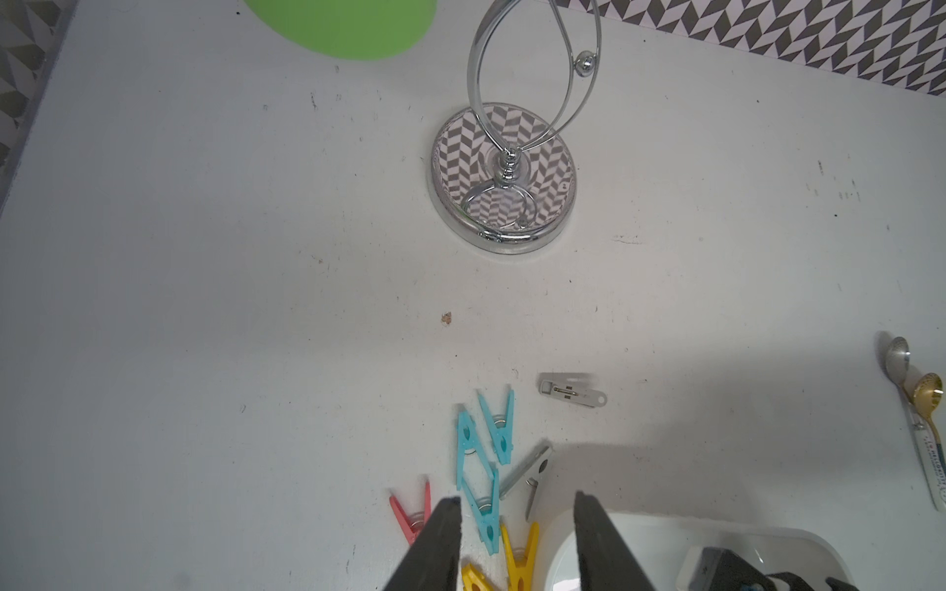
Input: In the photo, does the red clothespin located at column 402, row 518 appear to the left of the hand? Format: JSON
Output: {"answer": true}
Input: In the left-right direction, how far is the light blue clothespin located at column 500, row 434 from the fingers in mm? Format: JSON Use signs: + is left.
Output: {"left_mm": -7}
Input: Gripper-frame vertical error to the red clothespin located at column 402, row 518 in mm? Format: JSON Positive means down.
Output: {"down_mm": 157}
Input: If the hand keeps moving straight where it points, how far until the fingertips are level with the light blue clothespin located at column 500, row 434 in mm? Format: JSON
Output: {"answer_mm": 143}
